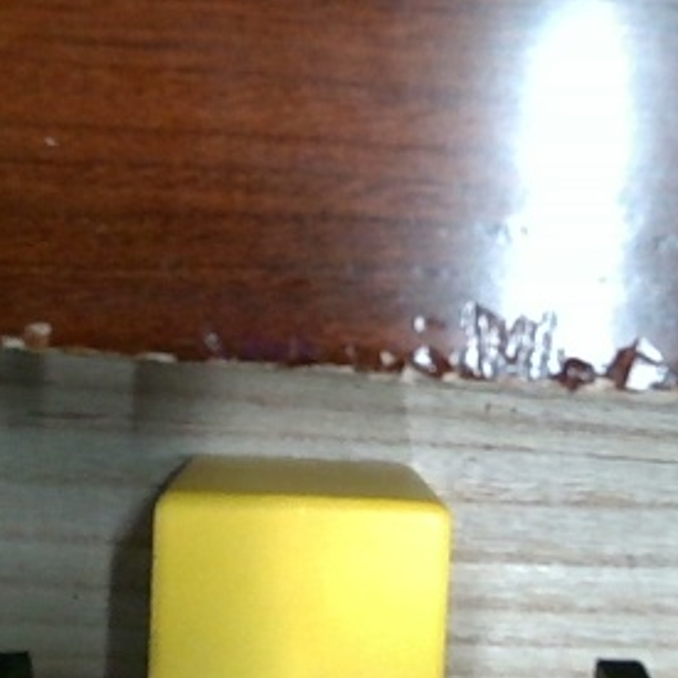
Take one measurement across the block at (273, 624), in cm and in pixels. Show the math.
True size ≈ 4.9 cm
Endpoints: (150, 619), (446, 632)
Size in the image = sqrt((446 - 150)^2 + (632 - 619)^2) = 296 px
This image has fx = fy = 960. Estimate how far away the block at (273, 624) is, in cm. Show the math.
Distance = focal length * true size / size in the image = 960 * 4.9 / 296 = 15.9 cm
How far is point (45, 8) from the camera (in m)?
0.117
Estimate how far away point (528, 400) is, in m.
0.213
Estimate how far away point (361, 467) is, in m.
0.200
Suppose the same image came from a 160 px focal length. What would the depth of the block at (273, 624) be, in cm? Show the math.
Distance = focal length * true size / size in the image = 160 * 4.9 / 296 = 2.6 cm
